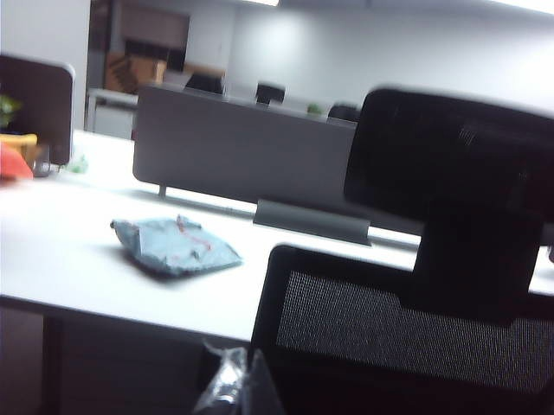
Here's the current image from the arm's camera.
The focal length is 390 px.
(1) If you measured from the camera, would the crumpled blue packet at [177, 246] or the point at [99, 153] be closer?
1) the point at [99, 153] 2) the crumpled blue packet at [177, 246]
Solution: 2) the crumpled blue packet at [177, 246]
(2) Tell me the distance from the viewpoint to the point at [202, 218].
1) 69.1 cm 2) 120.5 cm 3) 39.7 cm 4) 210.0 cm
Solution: 2) 120.5 cm
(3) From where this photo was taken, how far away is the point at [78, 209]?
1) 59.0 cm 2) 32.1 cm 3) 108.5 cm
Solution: 3) 108.5 cm
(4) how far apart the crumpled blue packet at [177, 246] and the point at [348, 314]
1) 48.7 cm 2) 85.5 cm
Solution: 1) 48.7 cm
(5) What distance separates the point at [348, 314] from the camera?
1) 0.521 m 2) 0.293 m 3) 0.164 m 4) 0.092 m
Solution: 1) 0.521 m
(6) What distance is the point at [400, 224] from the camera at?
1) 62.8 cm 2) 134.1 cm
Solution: 2) 134.1 cm
